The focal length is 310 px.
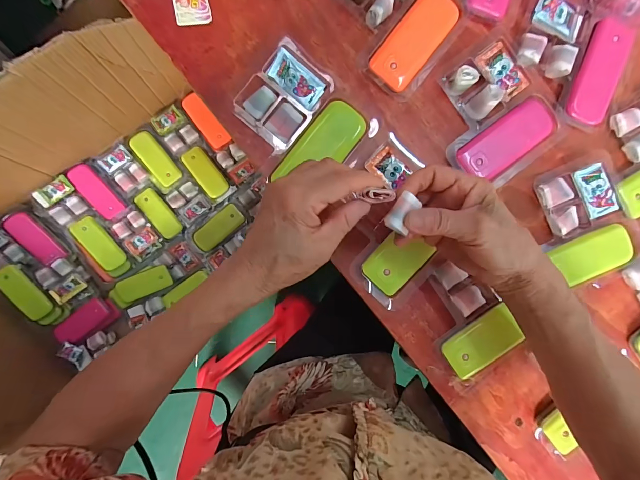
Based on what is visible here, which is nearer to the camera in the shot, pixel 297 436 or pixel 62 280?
pixel 297 436

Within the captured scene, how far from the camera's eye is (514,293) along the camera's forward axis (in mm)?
248

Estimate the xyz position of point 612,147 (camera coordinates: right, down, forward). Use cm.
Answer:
(31.9, -10.0, 34.1)

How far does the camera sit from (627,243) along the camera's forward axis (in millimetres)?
326

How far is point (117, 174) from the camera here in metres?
0.59

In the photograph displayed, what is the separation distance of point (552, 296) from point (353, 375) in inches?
10.53

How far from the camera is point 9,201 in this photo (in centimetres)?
61.1

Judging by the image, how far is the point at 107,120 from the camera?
554 millimetres

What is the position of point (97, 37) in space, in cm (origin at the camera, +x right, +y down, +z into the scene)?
(-30.2, -27.5, 42.4)

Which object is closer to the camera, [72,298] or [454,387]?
[454,387]

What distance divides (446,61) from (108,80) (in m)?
0.50

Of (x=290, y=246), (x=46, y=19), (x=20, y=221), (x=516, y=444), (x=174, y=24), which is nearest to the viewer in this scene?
(x=290, y=246)

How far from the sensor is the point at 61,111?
0.50 metres

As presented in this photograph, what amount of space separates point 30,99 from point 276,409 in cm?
54.8

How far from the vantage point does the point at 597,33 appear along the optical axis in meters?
0.32

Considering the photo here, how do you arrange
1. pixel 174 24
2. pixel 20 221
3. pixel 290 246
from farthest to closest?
pixel 20 221 > pixel 174 24 > pixel 290 246

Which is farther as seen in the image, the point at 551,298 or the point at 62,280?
the point at 62,280

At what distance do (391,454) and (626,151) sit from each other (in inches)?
15.52

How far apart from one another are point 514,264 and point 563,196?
0.16 meters

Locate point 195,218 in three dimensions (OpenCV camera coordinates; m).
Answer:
(-0.245, -0.043, 0.617)

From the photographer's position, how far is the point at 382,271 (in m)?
0.30

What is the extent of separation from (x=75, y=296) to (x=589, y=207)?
0.79m

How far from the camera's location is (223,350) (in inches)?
37.65
